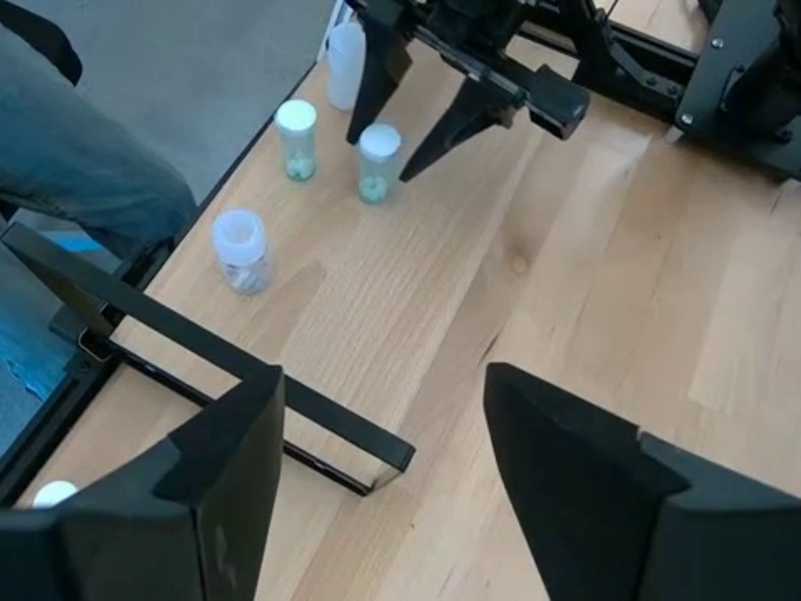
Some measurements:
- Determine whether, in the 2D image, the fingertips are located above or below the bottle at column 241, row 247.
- Below.
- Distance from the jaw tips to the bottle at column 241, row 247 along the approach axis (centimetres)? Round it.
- About 22 cm.
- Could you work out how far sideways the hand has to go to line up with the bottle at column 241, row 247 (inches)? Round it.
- Left 3 in.
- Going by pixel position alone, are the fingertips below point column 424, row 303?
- Yes.
